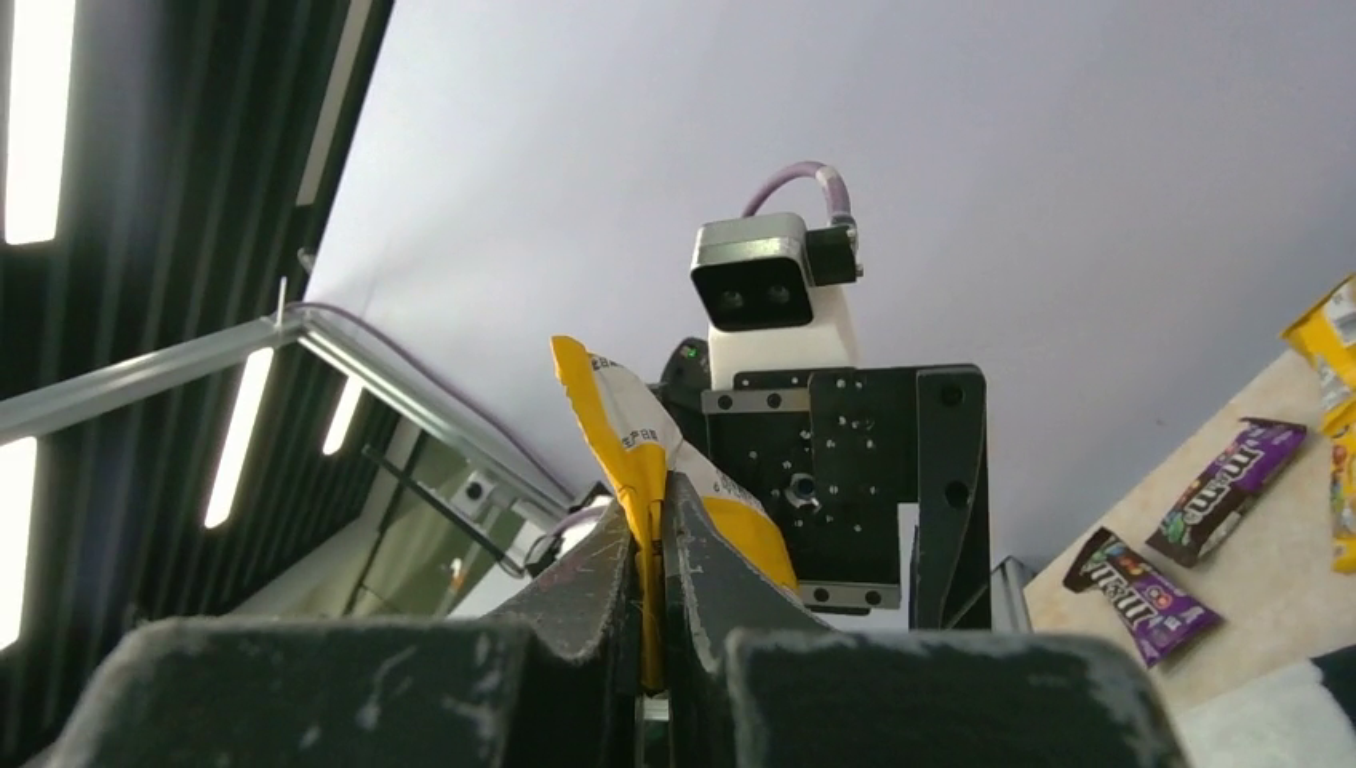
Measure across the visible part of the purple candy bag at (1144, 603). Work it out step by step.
Real span ≈ 11.6 cm
Endpoints: (1084, 545), (1186, 643)
Span in pixels = √((1186 - 1084)² + (643 - 545)²) = 141 px
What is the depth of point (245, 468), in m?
3.527
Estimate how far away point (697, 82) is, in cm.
69.9
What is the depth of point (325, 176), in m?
2.791
